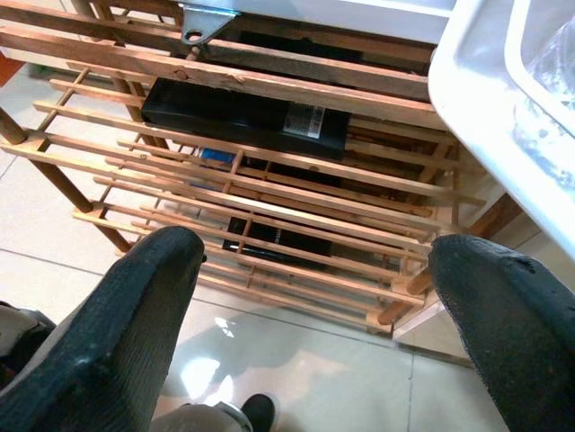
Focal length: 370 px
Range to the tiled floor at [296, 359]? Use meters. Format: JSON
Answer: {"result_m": 0.763}
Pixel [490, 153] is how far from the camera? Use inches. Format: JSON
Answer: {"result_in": 5.6}
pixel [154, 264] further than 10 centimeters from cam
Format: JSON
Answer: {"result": false}
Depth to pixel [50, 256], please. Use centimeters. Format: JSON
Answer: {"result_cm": 86.8}
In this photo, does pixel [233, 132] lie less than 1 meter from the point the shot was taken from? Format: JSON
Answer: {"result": true}
